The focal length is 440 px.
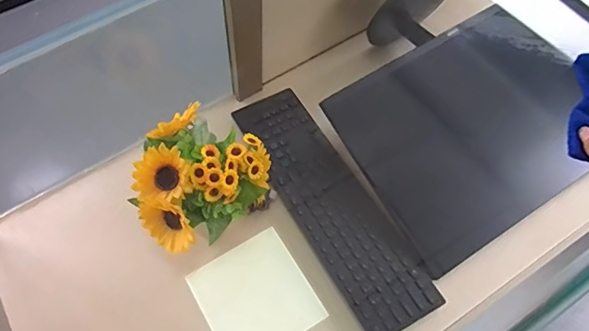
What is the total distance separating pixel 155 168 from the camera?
612mm

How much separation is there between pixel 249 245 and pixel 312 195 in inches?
5.20

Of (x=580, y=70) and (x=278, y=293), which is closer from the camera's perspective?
(x=580, y=70)

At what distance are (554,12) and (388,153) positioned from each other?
7.511ft

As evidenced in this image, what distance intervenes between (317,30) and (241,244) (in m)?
0.41

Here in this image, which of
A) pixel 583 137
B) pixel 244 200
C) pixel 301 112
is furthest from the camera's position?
pixel 301 112

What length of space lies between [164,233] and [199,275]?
0.495 feet

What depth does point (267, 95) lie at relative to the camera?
0.85 meters

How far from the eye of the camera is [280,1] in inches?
27.31

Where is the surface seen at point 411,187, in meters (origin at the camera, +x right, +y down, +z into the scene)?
(0.181, 0.034, 0.725)

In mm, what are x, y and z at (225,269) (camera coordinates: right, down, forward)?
(-115, 172, 730)

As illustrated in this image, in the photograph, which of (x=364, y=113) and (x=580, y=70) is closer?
(x=580, y=70)

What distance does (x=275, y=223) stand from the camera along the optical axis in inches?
28.54

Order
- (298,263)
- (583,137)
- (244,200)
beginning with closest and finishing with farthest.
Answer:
(583,137)
(244,200)
(298,263)

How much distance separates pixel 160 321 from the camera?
29.31 inches

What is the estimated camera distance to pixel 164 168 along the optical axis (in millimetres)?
615

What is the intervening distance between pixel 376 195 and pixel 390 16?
1.302 ft

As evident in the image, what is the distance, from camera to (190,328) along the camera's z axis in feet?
2.43

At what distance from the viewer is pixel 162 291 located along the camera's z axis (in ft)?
2.48

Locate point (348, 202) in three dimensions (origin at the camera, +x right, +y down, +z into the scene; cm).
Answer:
(8.3, 5.9, 71.8)

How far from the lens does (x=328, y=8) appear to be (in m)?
0.79

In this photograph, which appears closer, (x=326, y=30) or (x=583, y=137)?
(x=583, y=137)

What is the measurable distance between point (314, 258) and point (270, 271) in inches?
3.07
